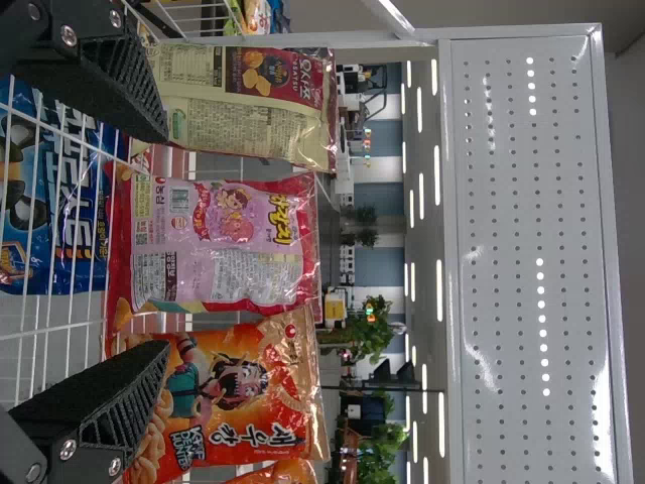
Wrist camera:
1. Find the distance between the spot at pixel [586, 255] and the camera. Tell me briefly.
Looks like 44.3 centimetres.
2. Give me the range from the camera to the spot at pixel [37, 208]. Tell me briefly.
That's 39.1 centimetres.
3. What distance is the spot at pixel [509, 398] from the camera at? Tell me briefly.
About 43.7 centimetres.
